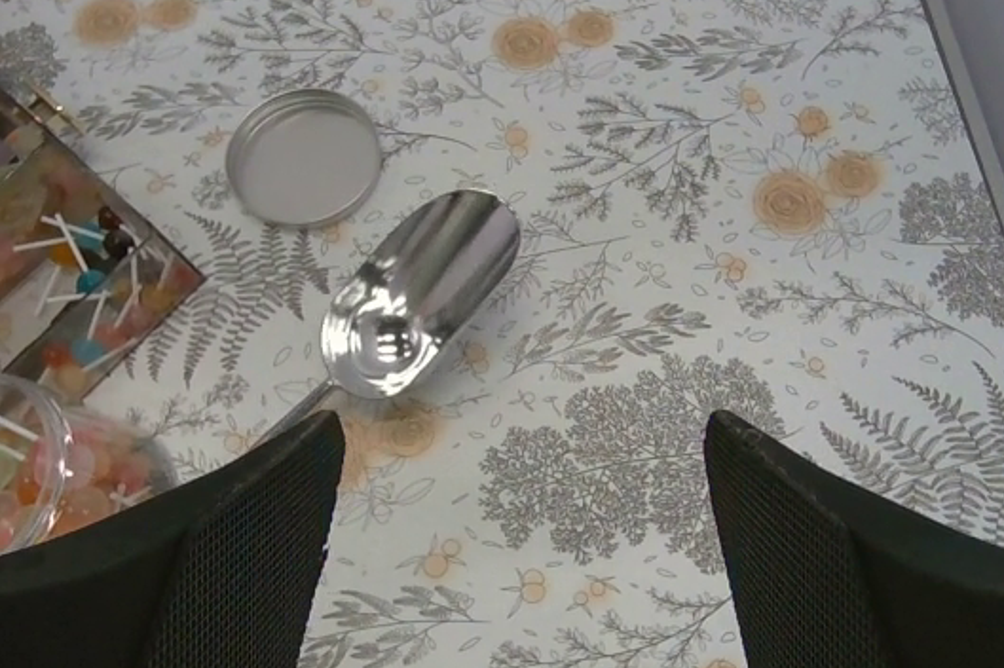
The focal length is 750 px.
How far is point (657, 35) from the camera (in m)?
0.448
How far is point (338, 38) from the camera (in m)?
0.452
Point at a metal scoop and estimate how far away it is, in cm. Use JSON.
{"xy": [390, 323], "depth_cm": 35.7}
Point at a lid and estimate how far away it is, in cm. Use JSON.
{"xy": [302, 164], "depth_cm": 42.3}
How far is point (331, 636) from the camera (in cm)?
34.3
